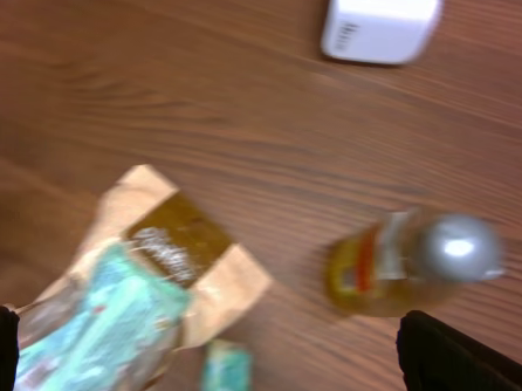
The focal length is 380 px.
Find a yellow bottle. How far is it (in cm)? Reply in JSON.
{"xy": [400, 266], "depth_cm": 18.7}
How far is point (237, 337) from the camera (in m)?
0.31
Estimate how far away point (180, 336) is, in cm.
28.8
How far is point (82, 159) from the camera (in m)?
0.36
